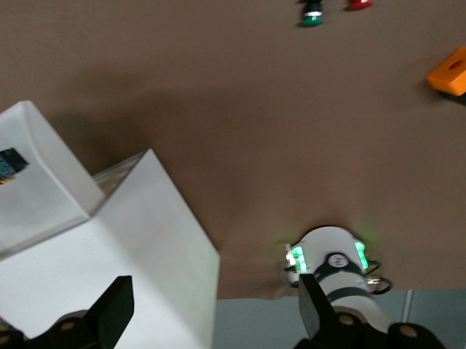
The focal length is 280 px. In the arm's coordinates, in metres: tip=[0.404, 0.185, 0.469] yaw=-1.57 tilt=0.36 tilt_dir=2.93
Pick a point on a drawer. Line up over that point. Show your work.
Drawer: at (44, 197)
Going straight down, the gripper lands at: (244, 100)
Gap right in the picture ≈ -0.325 m
Gap up in the picture ≈ -0.115 m
Picture right, in the arm's axes = (cos(yaw), sin(yaw)) = (cos(-1.57), sin(-1.57)) = (0.001, -1.000)
Picture up, in the arm's axes = (-sin(yaw), cos(yaw)) = (1.000, 0.001)
Move = gap right × picture right + gap up × picture up = -0.325 × (0.001, -1.000) + (-0.115) × (1.000, 0.001) = (-0.115, 0.325) m
Target = tip + move = (0.404, 0.185) + (-0.115, 0.325) = (0.289, 0.510) m
Distance to move = √((-0.115)² + 0.325²) = 0.345 m
Lined up already (within 0.02 m)? 0.345 ≥ 0.02, so no
